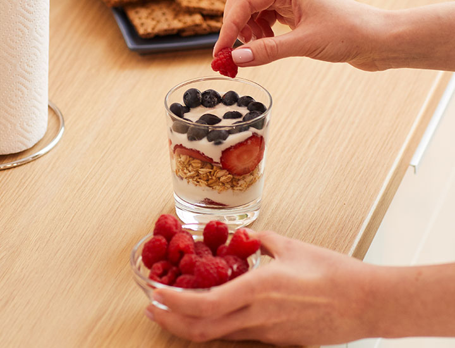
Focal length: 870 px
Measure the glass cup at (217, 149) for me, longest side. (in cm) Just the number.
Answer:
10.7
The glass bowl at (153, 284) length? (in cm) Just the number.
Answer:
8.7
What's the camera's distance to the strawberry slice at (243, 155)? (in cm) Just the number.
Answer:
64.0
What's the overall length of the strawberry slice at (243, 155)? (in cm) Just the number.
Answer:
3.6
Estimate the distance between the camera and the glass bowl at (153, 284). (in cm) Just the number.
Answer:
56.7
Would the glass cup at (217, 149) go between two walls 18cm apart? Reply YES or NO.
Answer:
YES.
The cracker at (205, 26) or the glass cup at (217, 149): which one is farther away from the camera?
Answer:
cracker
